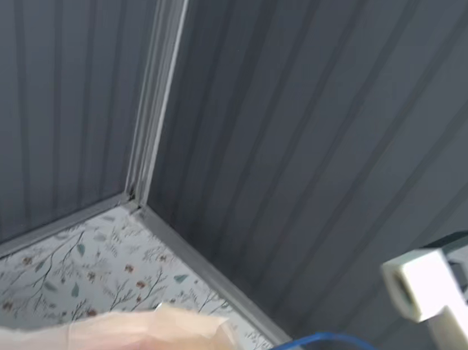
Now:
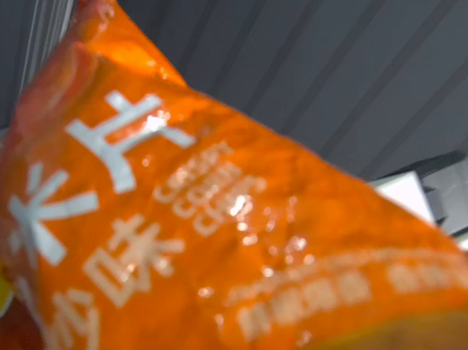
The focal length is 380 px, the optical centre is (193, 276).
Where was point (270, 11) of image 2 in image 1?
[339, 73]
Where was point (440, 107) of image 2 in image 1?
out of view
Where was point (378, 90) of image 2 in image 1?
[454, 130]
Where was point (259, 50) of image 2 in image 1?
[331, 107]
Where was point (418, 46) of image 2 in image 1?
out of view
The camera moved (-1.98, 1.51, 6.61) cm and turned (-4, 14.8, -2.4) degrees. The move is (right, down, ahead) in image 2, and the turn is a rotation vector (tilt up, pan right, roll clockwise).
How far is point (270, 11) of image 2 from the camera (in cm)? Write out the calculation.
Same point in image 1: (339, 73)
Lens distortion: small, but non-square pixels can throw off triangulation
Estimated depth ≈ 45.7 cm
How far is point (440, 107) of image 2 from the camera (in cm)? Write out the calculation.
Same point in image 1: out of view, so can't triangulate
Estimated depth ≈ 41.8 cm
